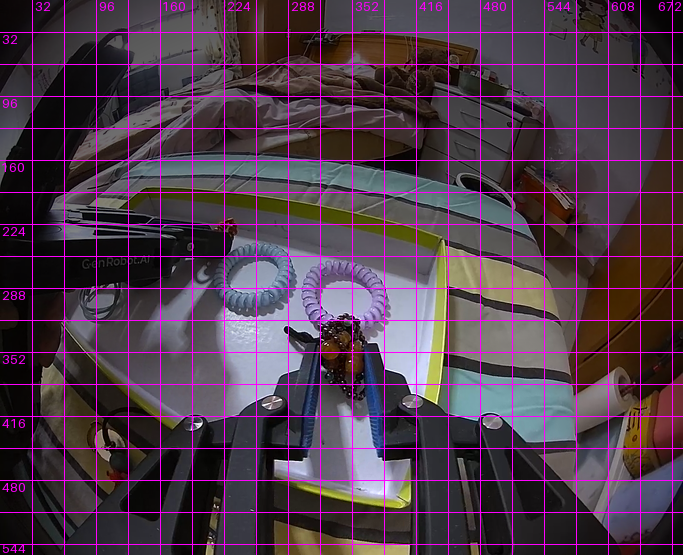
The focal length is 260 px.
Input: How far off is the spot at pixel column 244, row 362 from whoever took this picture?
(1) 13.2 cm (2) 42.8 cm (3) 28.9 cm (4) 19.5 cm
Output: (1) 13.2 cm
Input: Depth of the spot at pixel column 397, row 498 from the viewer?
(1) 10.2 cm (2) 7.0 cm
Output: (2) 7.0 cm
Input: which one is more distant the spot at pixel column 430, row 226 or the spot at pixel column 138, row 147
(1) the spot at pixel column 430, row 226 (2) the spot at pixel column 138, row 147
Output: (2) the spot at pixel column 138, row 147
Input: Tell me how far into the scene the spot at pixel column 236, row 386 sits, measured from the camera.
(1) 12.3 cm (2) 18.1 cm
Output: (1) 12.3 cm
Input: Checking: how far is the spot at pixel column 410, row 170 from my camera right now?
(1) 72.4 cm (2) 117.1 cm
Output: (2) 117.1 cm
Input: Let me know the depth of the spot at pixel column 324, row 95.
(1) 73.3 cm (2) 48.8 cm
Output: (1) 73.3 cm
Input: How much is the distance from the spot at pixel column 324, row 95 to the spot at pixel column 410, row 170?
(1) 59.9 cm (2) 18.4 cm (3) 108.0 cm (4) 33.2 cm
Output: (1) 59.9 cm
